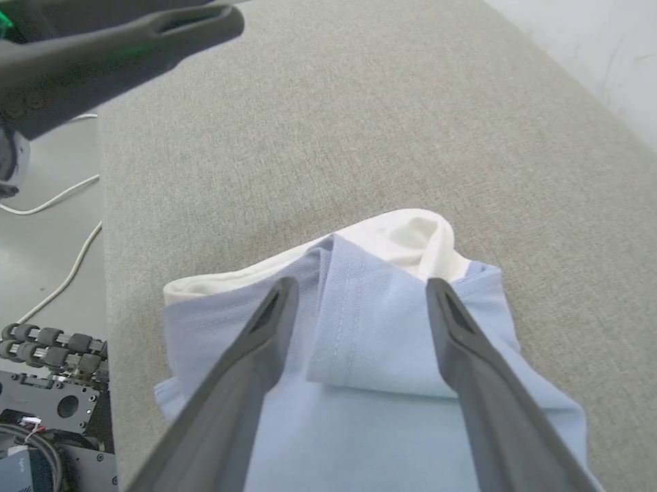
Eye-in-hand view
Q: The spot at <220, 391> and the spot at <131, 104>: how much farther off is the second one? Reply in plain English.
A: The depth offset of the spot at <131, 104> relative to the spot at <220, 391> is 277 mm.
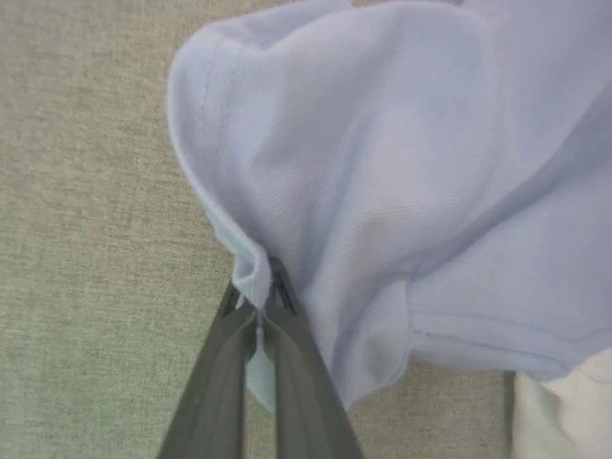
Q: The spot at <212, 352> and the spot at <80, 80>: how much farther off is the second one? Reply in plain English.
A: The depth offset of the spot at <80, 80> relative to the spot at <212, 352> is 30 mm.
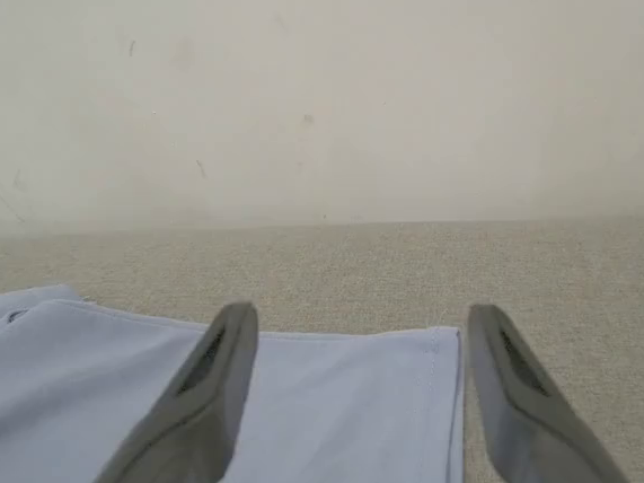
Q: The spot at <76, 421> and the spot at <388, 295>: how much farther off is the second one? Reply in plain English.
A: The depth offset of the spot at <388, 295> relative to the spot at <76, 421> is 54 mm.
